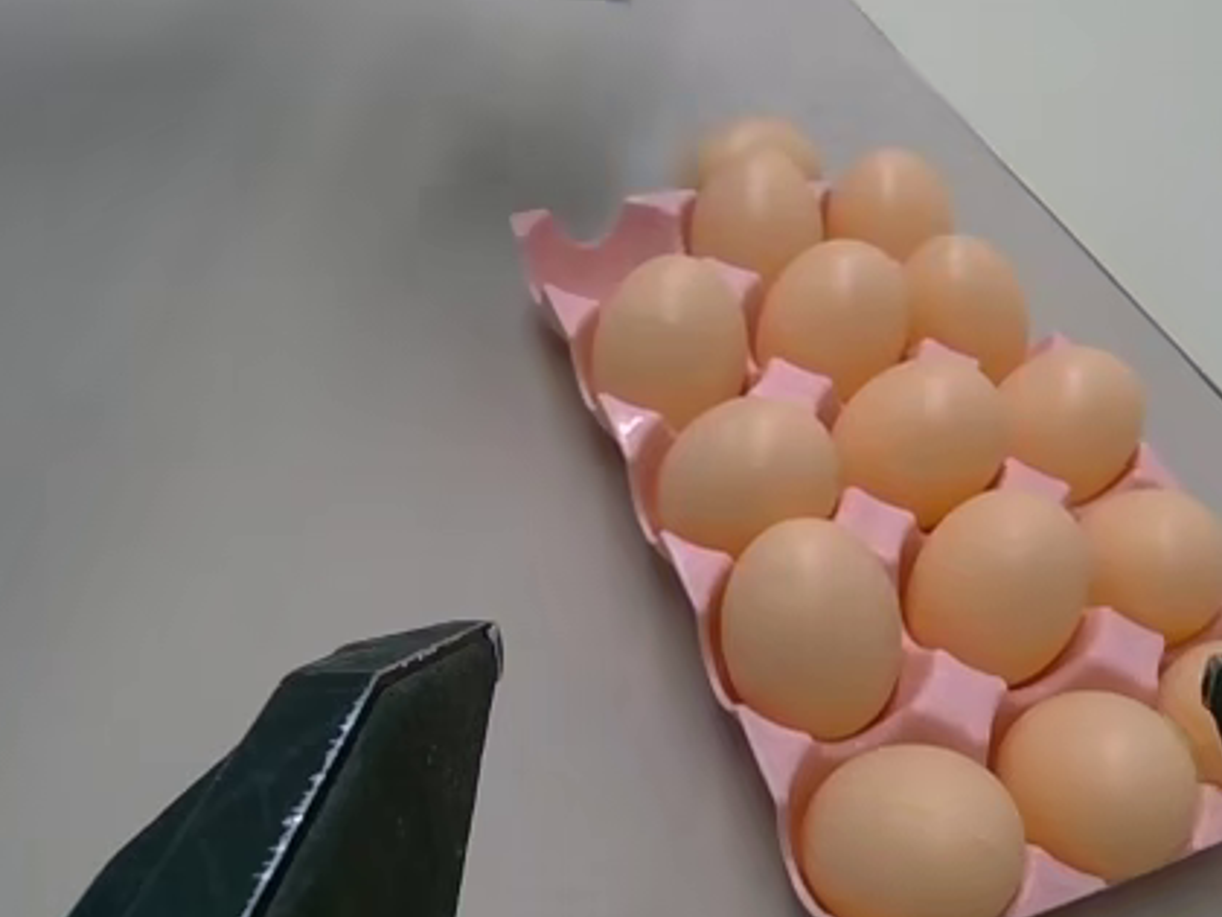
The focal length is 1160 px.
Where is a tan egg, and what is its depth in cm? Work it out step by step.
Position in the image: (923, 432)
Endpoints: (869, 384), (976, 491)
Size in the image = sqrt((976 - 869)^2 + (491 - 384)^2) = 151 px
Physical size: about 3.8 cm
Depth = focal length * physical size / size in the image = 1160 * 3.8 / 151 = 29.2 cm
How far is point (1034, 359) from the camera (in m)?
0.311
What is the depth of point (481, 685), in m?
0.099
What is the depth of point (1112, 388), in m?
0.299
